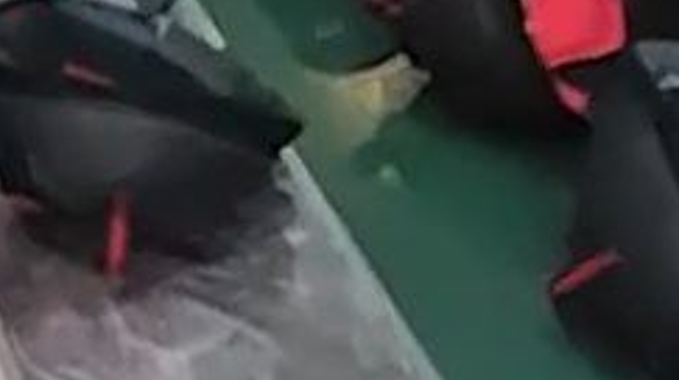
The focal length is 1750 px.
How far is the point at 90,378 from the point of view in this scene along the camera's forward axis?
2.259 feet

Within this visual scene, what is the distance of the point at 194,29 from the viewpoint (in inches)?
35.04

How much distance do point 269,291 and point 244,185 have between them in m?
0.047

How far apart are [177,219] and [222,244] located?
0.92 inches

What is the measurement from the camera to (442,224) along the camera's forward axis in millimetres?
820

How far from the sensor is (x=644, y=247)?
729mm

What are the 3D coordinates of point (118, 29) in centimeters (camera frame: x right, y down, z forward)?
(-10.6, -7.7, 84.1)

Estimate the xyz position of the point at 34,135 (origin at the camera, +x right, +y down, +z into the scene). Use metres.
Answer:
(-0.122, -0.022, 0.701)

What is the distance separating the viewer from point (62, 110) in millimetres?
700

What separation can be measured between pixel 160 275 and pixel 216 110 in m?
0.075

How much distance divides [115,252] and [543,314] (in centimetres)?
19.9

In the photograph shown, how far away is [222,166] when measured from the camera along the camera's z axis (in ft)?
2.438

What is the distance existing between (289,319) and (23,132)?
0.441 ft

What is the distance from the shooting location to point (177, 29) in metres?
0.854

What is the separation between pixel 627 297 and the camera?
0.740 m

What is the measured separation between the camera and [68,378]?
686mm

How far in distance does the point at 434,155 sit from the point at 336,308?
0.437 ft

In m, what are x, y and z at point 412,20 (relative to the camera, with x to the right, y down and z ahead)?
(0.035, -0.082, 0.860)
